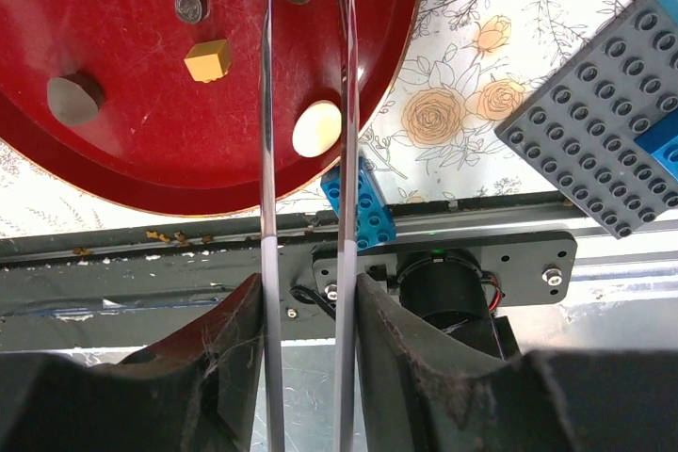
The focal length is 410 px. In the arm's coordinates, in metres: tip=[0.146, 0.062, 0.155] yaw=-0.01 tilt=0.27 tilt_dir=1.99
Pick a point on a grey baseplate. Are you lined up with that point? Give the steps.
Grey baseplate: at (628, 79)
Where the gripper would land: (335, 135)
Gap right in the picture ~ 0.164 m
Gap up in the picture ~ 0.036 m
Picture right, in the arm's axes = (cos(yaw), sin(yaw)) = (cos(-0.01), sin(-0.01)) = (1.000, -0.010)
Picture up, in the arm's axes = (-sin(yaw), cos(yaw)) = (0.010, 1.000)
Move = gap right * picture right + gap up * picture up = 0.164 * (1.000, -0.010) + 0.036 * (0.010, 1.000) = (0.164, 0.034) m
Goal = tip + move = (0.146, 0.062) + (0.164, 0.034) = (0.310, 0.096) m
Length of the move = sqrt(0.164**2 + 0.034**2) = 0.167 m
Lined up (within 0.02 m)? 0.167 >= 0.02, so no
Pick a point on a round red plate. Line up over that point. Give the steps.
Round red plate: at (165, 155)
Where the gripper would land: (335, 135)
Gap right in the picture ~ -0.125 m
Gap up in the picture ~ -0.026 m
Picture right, in the arm's axes = (cos(yaw), sin(yaw)) = (cos(-0.01), sin(-0.01)) = (1.000, -0.010)
Picture up, in the arm's axes = (-sin(yaw), cos(yaw)) = (0.010, 1.000)
Move = gap right * picture right + gap up * picture up = -0.125 * (1.000, -0.010) + (-0.026) * (0.010, 1.000) = (-0.125, -0.025) m
Goal = tip + move = (0.146, 0.062) + (-0.125, -0.025) = (0.021, 0.037) m
Length of the move = sqrt((-0.125)**2 + (-0.025)**2) = 0.127 m
Lined up before the move (within 0.02 m)? 0.127 >= 0.02, so no
